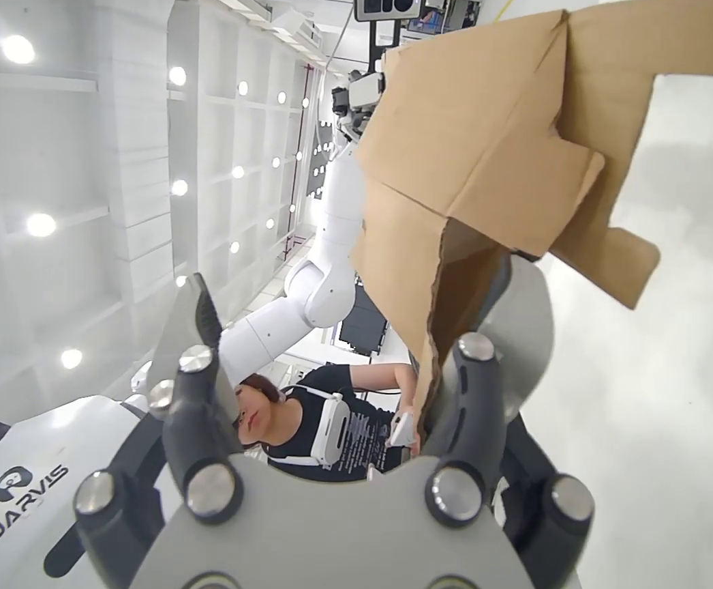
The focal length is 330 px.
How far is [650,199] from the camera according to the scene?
0.287 m

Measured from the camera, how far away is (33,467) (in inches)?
11.18

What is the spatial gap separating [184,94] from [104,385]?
389.8 cm

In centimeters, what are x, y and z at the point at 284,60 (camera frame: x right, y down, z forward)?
(-128.3, -406.2, 523.4)

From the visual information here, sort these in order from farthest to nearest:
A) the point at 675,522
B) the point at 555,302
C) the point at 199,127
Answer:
1. the point at 199,127
2. the point at 555,302
3. the point at 675,522

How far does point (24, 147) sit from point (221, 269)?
2994 millimetres

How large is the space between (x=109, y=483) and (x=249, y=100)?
232.55 inches

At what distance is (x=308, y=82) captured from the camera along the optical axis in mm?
5961

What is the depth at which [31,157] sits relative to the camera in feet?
8.915

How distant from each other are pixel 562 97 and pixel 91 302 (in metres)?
4.820

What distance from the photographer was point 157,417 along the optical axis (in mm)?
76

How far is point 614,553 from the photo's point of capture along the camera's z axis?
10.33 inches

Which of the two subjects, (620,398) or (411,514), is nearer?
(411,514)

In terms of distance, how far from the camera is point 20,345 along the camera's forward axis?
10.187 feet

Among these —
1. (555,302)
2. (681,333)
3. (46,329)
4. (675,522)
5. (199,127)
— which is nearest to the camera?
(675,522)

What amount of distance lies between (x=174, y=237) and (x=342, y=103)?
4.926 metres

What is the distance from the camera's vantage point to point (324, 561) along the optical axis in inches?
2.05

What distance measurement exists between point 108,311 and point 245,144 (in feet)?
10.420

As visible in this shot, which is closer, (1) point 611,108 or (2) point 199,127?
(1) point 611,108

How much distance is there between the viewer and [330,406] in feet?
2.671

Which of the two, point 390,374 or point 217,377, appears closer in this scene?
point 217,377

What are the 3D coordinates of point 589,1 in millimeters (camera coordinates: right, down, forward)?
(1115, -1378, 1344)

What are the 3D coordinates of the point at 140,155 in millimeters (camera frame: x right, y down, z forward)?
(-2462, -1553, 3403)
